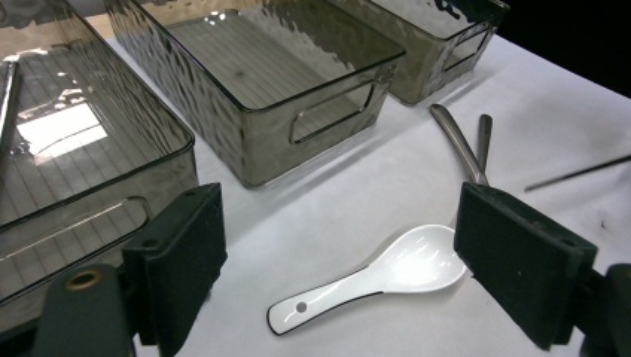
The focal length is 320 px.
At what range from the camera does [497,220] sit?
81mm

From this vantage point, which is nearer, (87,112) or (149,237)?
(149,237)

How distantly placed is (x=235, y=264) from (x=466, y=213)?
15.3cm

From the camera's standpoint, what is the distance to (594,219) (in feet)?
0.909

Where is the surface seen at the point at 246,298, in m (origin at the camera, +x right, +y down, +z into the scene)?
(-0.041, 0.072, 0.193)

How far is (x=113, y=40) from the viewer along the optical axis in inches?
13.38

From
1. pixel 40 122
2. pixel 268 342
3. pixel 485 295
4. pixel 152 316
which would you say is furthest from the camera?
pixel 40 122

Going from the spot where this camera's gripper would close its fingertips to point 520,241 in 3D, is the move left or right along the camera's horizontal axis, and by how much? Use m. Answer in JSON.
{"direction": "right", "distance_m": 0.038}

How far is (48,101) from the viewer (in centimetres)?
26.5

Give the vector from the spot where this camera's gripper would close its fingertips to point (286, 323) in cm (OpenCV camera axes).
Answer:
(-2.6, 7.5, 7.0)

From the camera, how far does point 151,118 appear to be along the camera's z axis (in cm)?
20.8

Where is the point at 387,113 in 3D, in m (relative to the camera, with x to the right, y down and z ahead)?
(0.073, -0.066, 0.328)

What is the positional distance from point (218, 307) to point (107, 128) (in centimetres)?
17.3

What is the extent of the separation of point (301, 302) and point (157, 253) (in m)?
0.140

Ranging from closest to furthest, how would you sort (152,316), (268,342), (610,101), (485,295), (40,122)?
(152,316)
(268,342)
(485,295)
(40,122)
(610,101)

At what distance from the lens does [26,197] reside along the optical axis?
20.9 cm

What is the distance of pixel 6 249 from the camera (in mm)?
127

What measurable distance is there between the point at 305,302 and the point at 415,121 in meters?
0.219

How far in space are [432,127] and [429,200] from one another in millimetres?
96

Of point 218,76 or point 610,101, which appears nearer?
point 218,76

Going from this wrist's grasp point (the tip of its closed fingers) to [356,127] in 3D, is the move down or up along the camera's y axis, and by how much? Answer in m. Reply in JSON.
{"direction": "up", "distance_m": 0.053}

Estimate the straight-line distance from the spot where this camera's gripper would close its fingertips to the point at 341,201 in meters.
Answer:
0.136

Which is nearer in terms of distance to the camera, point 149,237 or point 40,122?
point 149,237

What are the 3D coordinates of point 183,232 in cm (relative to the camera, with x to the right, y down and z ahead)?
(-2.9, 1.2, 7.2)

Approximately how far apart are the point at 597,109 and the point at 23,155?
1.926ft

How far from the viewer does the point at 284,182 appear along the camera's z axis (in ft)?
0.829

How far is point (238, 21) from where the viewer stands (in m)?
0.397
